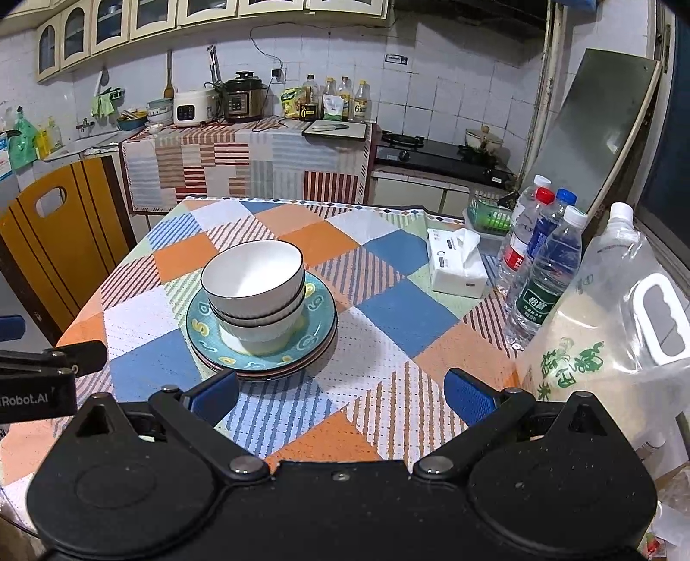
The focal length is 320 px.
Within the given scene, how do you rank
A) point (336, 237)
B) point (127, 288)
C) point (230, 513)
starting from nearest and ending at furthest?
point (230, 513)
point (127, 288)
point (336, 237)

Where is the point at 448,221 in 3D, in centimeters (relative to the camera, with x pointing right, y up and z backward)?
(26.7, 19.4, -74.0)

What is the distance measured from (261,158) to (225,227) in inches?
34.09

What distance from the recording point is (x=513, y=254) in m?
0.49

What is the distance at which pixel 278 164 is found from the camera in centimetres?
137.4

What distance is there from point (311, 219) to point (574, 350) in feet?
1.89

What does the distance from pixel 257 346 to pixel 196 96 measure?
158.7 centimetres

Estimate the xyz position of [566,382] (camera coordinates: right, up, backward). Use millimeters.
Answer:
(230, -82, -259)

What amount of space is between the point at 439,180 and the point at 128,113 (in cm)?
186.4

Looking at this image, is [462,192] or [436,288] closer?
[436,288]

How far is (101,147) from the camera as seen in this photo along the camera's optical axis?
129.9 cm

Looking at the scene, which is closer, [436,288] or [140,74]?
[436,288]

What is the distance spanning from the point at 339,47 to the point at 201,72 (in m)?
0.80

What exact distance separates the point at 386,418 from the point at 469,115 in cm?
175.6

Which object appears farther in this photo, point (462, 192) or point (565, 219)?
point (462, 192)

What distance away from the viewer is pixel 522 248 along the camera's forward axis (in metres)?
0.47

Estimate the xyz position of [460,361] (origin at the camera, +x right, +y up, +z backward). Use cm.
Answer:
(16.9, -8.4, -42.3)

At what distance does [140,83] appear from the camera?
4.560ft

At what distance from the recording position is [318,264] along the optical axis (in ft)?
1.89

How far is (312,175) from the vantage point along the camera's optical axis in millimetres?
1402

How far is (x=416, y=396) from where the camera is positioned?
38.0 cm

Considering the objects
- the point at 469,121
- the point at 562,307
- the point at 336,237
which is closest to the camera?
the point at 562,307

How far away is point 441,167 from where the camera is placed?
53.67 inches
